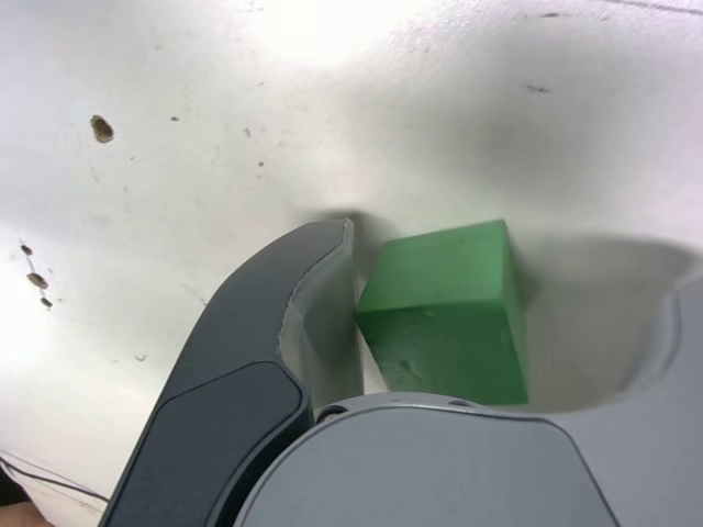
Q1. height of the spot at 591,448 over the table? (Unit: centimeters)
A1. 8.7cm.

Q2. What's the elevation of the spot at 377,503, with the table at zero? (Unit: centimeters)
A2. 10.0cm.

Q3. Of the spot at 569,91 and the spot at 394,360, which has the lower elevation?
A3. The spot at 569,91.

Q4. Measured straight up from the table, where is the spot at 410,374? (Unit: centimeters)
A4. 3.9cm.

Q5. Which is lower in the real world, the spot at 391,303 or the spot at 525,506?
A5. The spot at 391,303.

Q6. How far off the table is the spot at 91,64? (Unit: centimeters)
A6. 0.0cm.

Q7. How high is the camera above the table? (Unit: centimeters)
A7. 12.5cm.

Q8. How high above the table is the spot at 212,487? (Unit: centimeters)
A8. 10.1cm.

